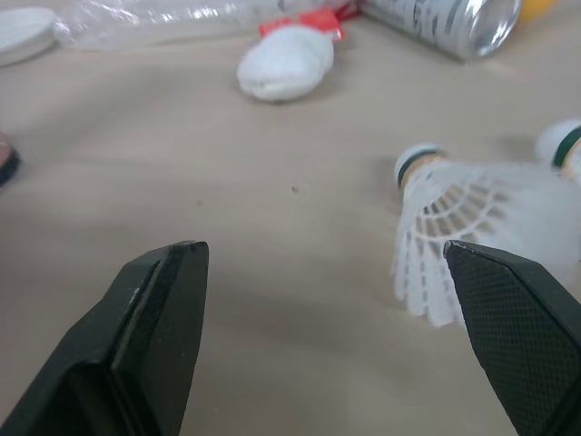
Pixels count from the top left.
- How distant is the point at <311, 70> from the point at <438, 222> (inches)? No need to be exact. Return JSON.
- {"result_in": 6}
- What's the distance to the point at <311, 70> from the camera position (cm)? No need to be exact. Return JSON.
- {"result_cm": 25}
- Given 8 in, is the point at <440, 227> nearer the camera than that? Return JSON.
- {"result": true}
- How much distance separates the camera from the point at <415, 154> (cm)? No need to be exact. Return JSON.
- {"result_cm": 19}
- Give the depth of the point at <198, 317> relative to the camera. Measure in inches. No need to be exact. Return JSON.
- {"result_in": 3}
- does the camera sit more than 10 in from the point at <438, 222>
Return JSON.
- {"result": false}
